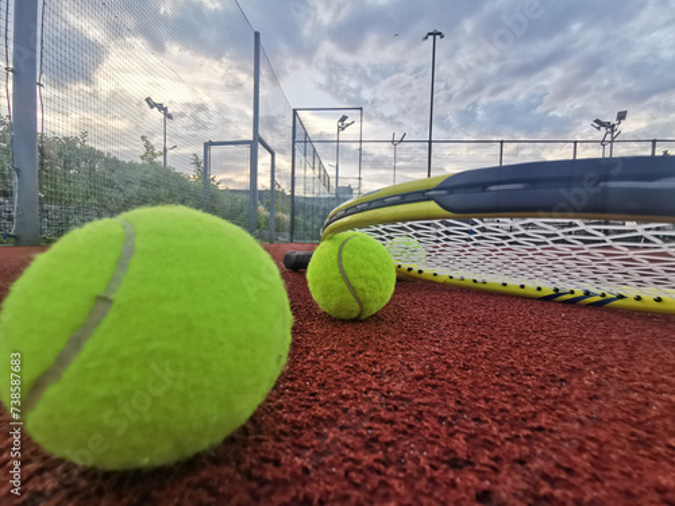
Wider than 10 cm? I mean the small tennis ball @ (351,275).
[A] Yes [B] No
[B]
